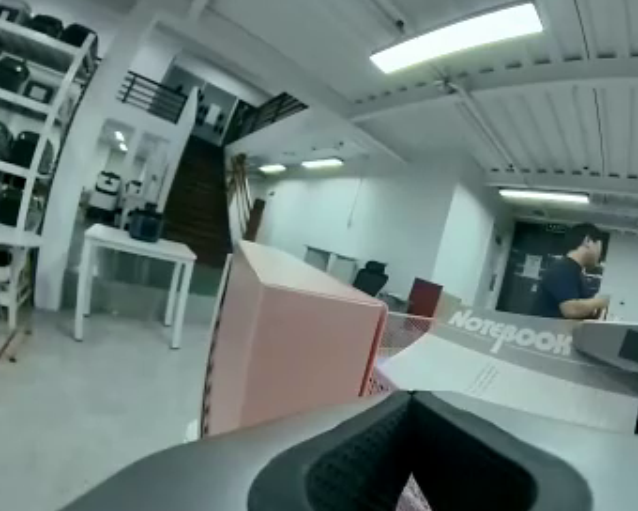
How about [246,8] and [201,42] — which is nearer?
[246,8]

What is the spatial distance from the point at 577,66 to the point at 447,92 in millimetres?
1080

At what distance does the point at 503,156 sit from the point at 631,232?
2560mm

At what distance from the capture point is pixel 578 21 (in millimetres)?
919

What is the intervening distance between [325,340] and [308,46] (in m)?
2.998

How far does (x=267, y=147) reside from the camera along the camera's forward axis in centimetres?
557.7

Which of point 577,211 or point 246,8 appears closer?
point 246,8

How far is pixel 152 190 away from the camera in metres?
4.634

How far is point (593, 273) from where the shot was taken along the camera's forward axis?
3.084 meters

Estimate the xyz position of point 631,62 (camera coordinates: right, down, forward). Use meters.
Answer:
(1.838, -1.279, 0.850)

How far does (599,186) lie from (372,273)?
2992mm

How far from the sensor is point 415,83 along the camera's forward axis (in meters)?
2.354

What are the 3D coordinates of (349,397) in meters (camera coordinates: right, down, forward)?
(0.011, 0.062, 0.118)

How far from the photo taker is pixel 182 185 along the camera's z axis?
17.707ft

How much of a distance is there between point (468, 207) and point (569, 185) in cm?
137.9

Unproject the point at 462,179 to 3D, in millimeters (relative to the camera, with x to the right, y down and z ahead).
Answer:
(1809, -1011, 3255)

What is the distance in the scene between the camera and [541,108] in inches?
71.80

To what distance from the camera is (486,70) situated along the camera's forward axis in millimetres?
1764

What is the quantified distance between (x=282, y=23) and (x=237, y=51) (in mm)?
528

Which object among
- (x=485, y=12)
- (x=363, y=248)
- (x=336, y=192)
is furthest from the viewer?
(x=336, y=192)

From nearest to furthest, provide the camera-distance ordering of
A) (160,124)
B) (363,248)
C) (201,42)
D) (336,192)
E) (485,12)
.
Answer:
(485,12) < (201,42) < (363,248) < (336,192) < (160,124)

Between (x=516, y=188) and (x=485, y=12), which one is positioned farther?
(x=516, y=188)

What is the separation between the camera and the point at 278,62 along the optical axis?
8.659ft
